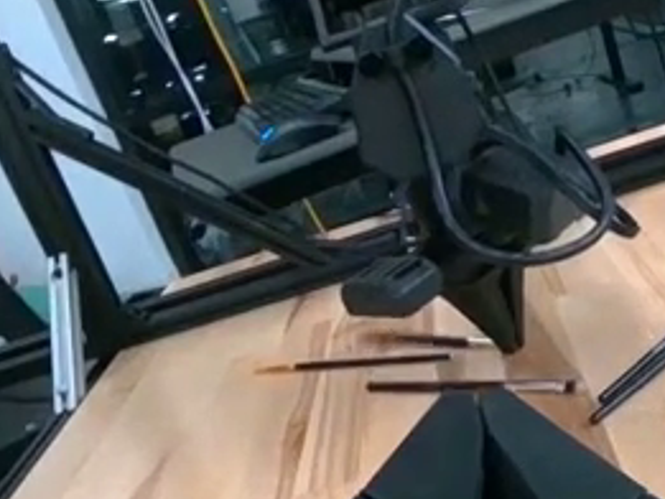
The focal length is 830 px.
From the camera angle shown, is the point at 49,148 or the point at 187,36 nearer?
the point at 49,148

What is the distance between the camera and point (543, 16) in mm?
1181

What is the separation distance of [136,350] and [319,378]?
0.281m

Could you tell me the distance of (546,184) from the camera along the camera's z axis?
0.428 meters

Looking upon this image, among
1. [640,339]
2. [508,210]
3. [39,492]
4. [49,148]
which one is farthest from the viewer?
[49,148]

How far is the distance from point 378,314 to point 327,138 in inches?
28.48

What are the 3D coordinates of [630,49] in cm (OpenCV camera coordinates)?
(123.6, -82.8, 334.6)

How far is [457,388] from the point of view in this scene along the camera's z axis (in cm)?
50.6

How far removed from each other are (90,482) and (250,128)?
850mm

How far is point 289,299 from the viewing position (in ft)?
2.579

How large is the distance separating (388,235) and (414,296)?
0.344m

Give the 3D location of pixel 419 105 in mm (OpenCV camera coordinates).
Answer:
(42, -68, 391)

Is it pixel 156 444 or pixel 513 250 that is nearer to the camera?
pixel 513 250

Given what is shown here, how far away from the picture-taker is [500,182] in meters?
0.428

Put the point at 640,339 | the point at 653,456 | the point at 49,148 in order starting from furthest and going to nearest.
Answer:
1. the point at 49,148
2. the point at 640,339
3. the point at 653,456

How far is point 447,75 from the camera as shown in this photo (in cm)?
39.1

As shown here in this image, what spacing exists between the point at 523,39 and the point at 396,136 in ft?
2.830

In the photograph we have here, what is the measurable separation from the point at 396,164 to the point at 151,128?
3442 mm

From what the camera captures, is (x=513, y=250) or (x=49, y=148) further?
(x=49, y=148)

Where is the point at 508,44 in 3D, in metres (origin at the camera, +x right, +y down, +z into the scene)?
(0.256, -0.296, 1.185)

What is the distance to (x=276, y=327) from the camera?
0.732m

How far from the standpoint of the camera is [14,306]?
1917 millimetres

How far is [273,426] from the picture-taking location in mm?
552
